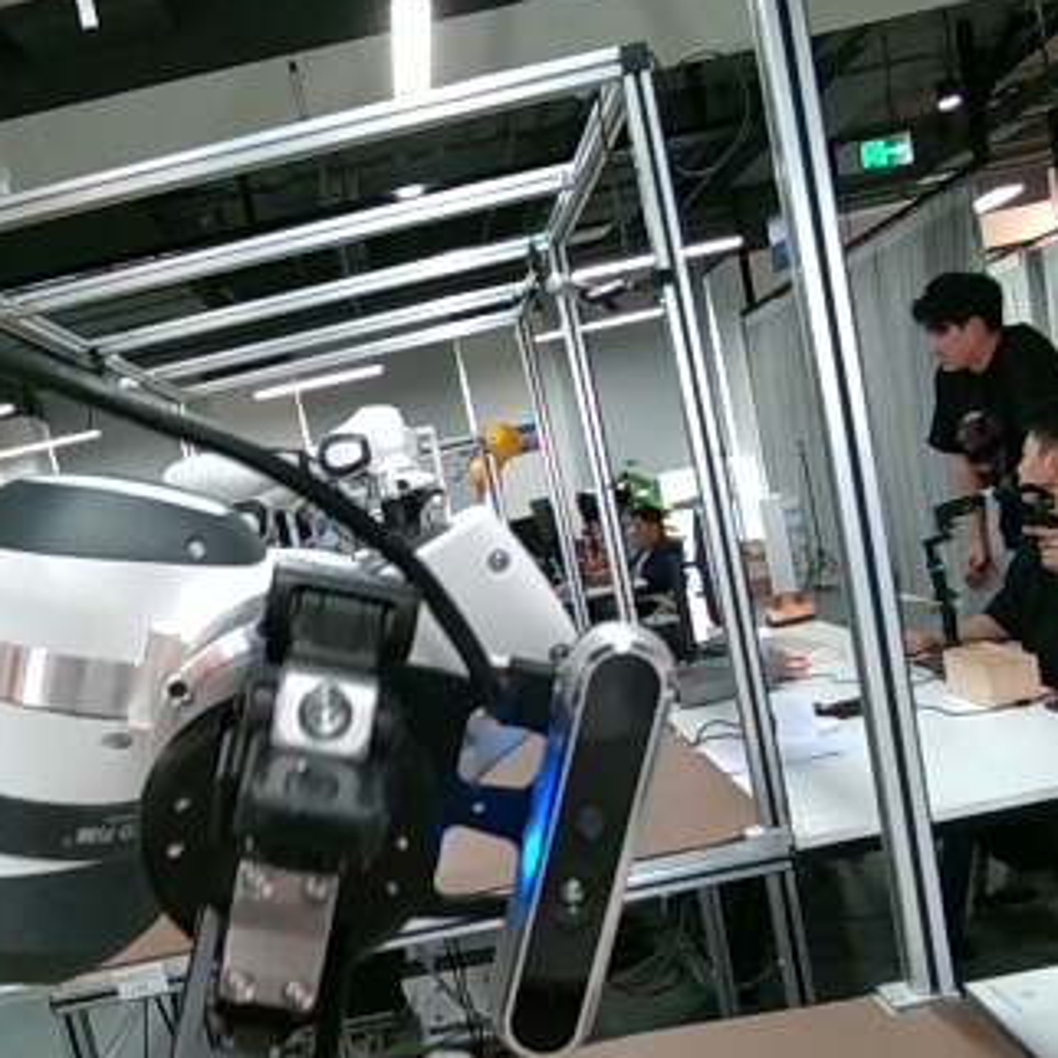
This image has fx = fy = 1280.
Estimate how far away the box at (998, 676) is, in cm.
274.9
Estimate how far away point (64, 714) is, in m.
0.329
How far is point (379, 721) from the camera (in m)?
0.275
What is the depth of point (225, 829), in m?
0.304
